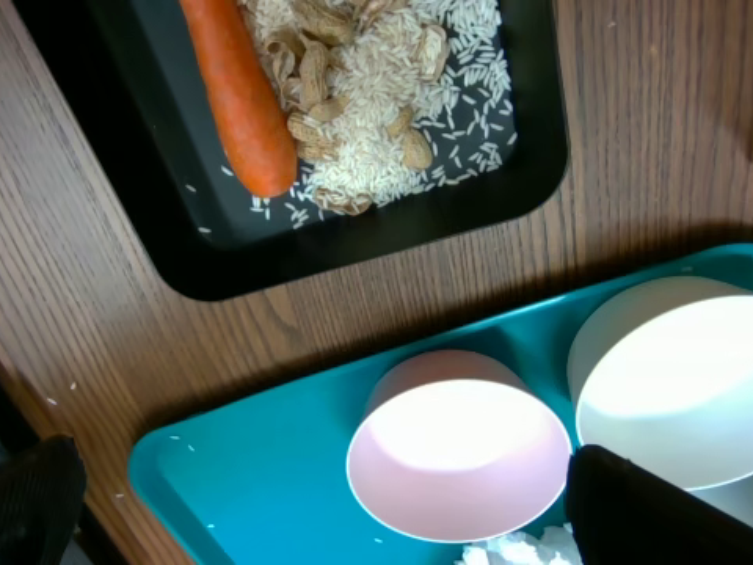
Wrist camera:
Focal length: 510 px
* **approach-axis distance from the jaw tips to the teal tray near column 239, row 470:** 186 mm
* **approach-axis distance from the jaw tips to the small pink round bowl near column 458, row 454:** 172 mm
* **approach-axis distance from the jaw tips to the black tray near column 113, row 41:** 180 mm
* **approach-axis distance from the jaw tips to the carrot:** 153 mm
* **fingertip aim correction toward the carrot:** 32 mm left; 40 mm up
* **the teal tray near column 239, row 470 height off gripper centerline, wrist view:** 196 mm down
* **the teal tray near column 239, row 470 sideways correction:** 60 mm left
